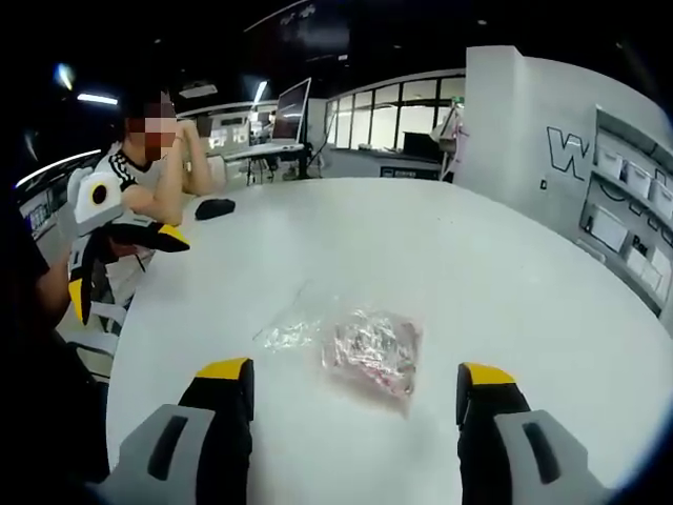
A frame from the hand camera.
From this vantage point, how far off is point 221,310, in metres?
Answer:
approximately 0.205 m
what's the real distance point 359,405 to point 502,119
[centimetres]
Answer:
approximately 279.4 cm
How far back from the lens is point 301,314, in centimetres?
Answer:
approximately 21.6 cm
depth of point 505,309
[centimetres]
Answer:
approximately 22.9 cm
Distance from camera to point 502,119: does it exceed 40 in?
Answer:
yes
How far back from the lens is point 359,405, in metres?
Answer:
approximately 0.137 m
